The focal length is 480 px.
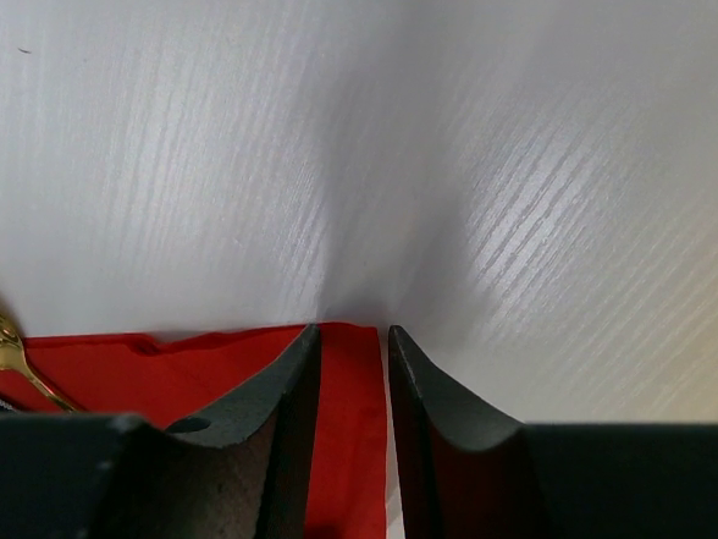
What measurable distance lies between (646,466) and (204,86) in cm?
12.9

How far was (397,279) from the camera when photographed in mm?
144

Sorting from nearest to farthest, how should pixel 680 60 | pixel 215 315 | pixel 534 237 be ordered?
pixel 680 60 → pixel 534 237 → pixel 215 315

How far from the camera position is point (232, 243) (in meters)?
0.146

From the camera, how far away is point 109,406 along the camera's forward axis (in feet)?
0.605

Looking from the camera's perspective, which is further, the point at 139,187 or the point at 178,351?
the point at 178,351

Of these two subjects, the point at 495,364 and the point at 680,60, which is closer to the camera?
the point at 680,60

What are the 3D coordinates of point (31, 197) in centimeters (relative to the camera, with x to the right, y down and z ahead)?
(-10.3, -2.3, 14.9)

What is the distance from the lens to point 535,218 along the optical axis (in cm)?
13.0

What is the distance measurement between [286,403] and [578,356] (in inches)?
3.97

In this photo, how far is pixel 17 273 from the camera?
16.3 centimetres

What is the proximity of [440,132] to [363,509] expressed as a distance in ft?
0.474

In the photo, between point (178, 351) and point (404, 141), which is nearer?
point (404, 141)

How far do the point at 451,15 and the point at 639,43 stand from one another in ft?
0.142

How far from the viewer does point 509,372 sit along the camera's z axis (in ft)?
0.500

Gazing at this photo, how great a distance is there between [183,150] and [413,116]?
6.5cm

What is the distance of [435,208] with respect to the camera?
13.3 centimetres

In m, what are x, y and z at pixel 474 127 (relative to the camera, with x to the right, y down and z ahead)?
(0.029, -0.036, 0.122)

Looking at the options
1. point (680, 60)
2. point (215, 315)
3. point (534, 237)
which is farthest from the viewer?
point (215, 315)

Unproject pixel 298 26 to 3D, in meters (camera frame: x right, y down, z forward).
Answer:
(-0.015, -0.060, 0.118)

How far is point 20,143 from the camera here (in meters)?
0.141

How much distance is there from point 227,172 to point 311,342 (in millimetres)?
54

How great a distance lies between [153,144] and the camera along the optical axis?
0.136 meters
